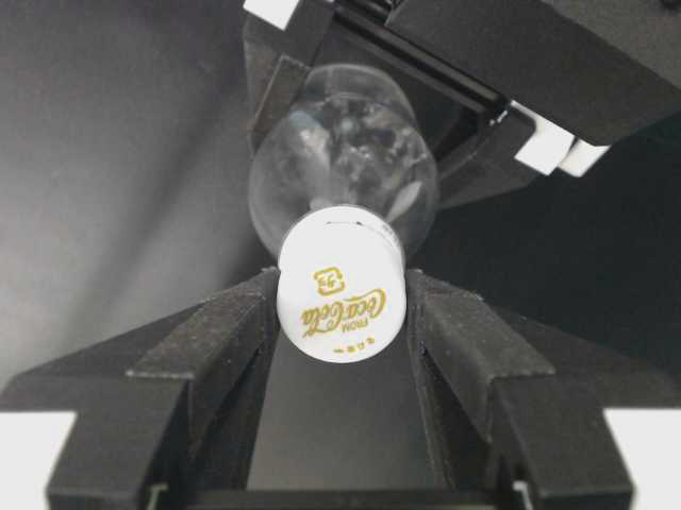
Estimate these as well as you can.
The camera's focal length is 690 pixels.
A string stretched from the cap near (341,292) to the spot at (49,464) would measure 3.4 in.
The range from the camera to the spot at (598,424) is 3.1 in.
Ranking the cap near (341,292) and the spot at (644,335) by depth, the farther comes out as the spot at (644,335).
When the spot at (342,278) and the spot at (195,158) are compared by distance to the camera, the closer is the spot at (342,278).
